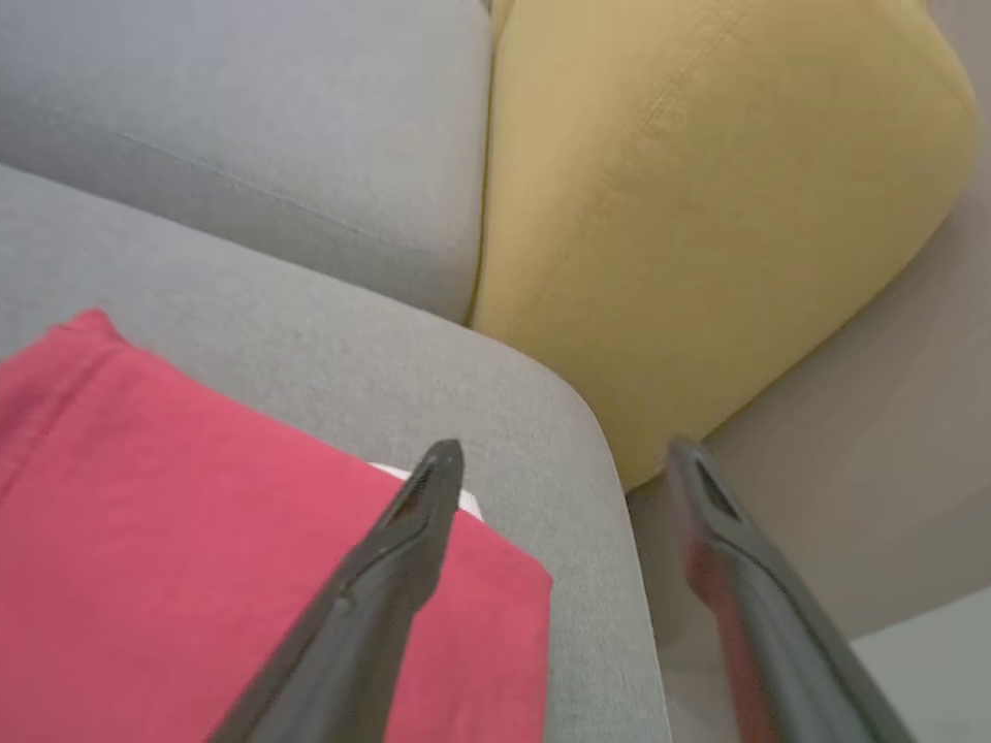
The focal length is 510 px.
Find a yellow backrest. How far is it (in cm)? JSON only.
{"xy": [699, 207], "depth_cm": 37.2}
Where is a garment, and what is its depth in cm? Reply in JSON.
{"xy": [151, 546], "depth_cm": 13.2}
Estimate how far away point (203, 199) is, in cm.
37.5
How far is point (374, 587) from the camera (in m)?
0.072
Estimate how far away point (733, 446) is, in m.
0.583
